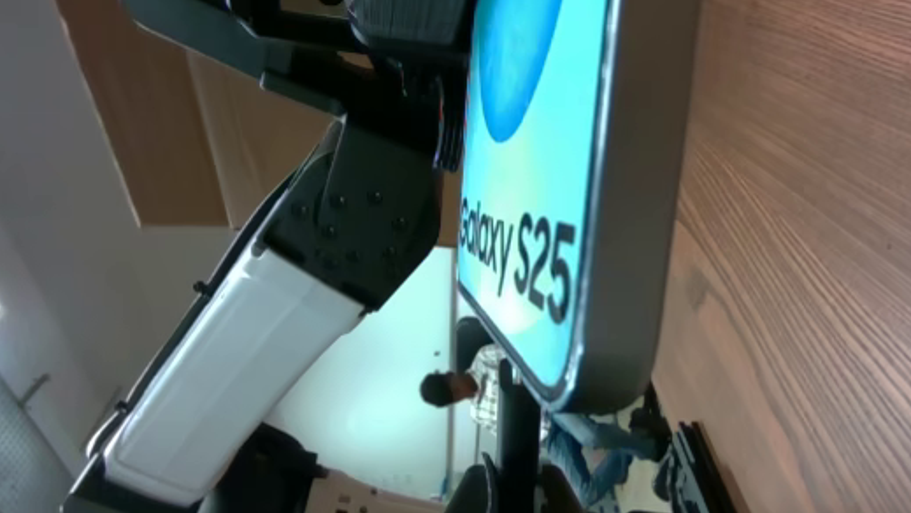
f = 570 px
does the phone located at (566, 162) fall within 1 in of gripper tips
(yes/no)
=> No
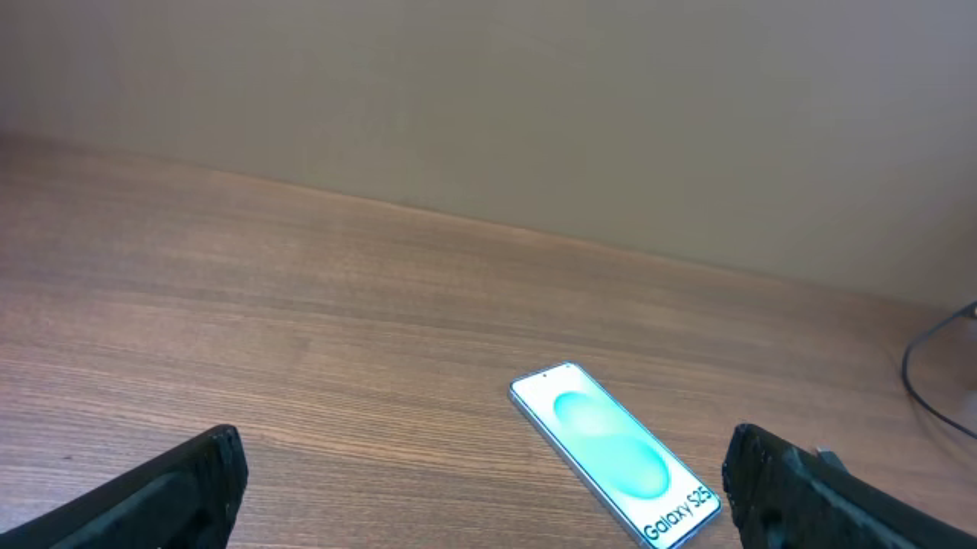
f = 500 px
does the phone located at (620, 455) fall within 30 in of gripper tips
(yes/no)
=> Yes
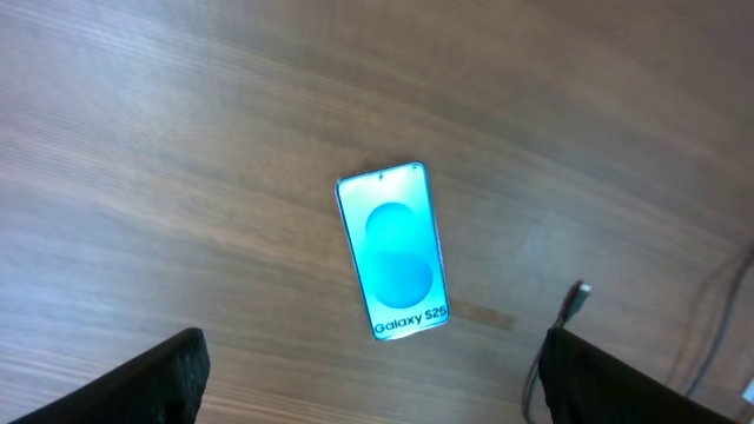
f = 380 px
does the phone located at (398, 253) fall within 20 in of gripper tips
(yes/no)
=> Yes
